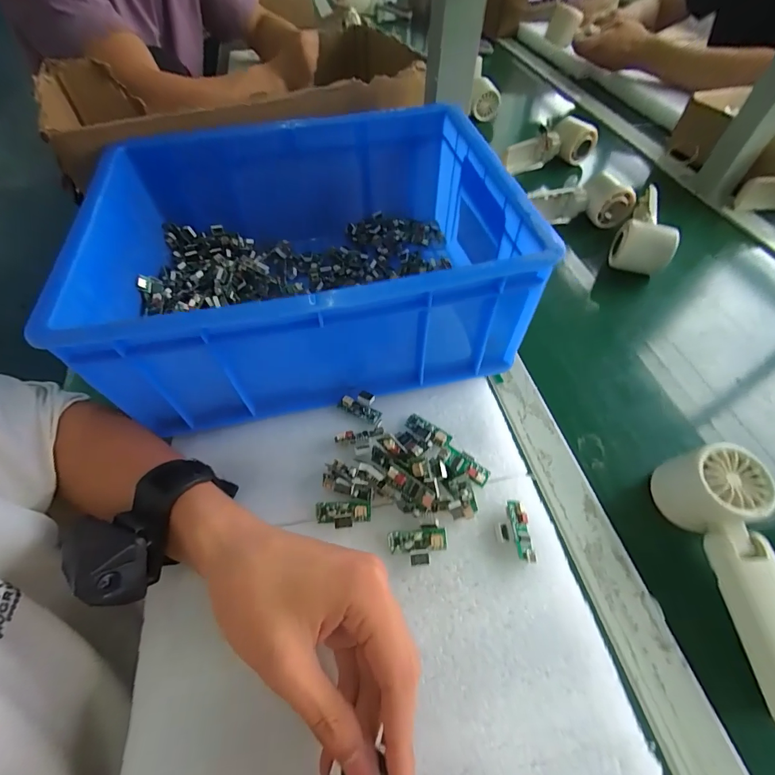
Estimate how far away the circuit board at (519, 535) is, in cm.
26.0
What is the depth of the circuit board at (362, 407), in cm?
32.0
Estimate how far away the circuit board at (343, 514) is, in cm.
27.0
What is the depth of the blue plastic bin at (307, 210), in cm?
34.8
